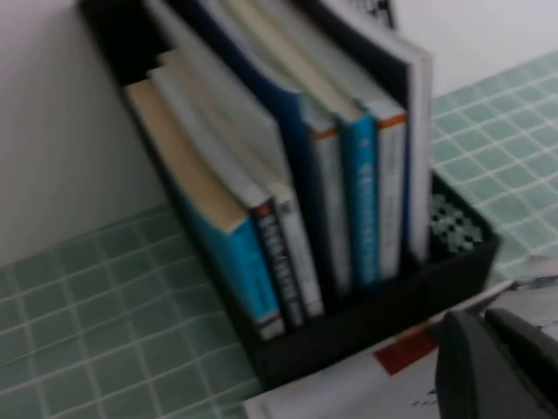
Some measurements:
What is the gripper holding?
Nothing that can be seen.

Check if the point at column 288, row 65 is closer to camera than the book holder at column 349, row 324.
yes

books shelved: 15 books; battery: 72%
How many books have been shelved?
15 books.

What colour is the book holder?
Black.

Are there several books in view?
Yes, several.

